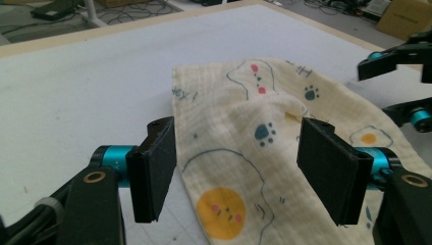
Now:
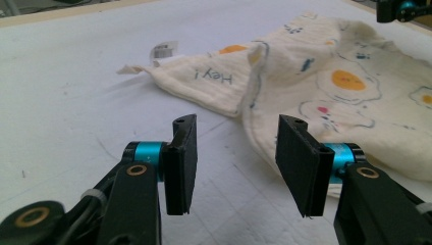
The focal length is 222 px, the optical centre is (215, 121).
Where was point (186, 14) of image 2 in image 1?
[165, 41]
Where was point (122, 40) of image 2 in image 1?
[107, 67]
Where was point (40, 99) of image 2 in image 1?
[35, 124]
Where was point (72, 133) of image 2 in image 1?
[66, 153]
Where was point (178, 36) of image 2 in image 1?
[158, 62]
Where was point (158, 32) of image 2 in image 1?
[139, 58]
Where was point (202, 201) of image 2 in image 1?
[178, 204]
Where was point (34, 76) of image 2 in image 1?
[28, 103]
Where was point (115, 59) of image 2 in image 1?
[101, 85]
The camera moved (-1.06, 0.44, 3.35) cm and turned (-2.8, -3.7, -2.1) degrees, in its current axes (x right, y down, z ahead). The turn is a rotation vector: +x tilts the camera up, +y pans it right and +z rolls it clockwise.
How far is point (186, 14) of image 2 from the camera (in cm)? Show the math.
Match in image 1: (165, 41)
Lens distortion: small
Without the rotation = (165, 41) rotated by (2.8, 3.7, 2.1) degrees = (182, 28)
Shift in y = 28 − 14 = 14 px
Pixels from centre = 28 − 121 = -93 px
Depth = (focal length × move down − pixels from centre × move ahead) ÷ shift = (222 × 0.44 − (-93) × 3.35) ÷ 14 = (97.68 − (-311.55)) ÷ 14 = 409.23 ÷ 14 = 29.2 cm
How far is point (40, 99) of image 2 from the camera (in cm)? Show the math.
Match in image 1: (35, 124)
Lens distortion: small
Without the rotation = (35, 124) rotated by (2.8, 3.7, 2.1) degrees = (58, 107)
Shift in x = 58 − 40 = 18 px
Pixels from centre = 58 − 215 = -157 px
Depth = (focal length × move right − pixels from centre × move ahead) ÷ shift = (222 × (-1.06) − (-157) × 3.35) ÷ 18 = (-235.32 − (-525.95)) ÷ 18 = 290.63 ÷ 18 = 16.1 cm
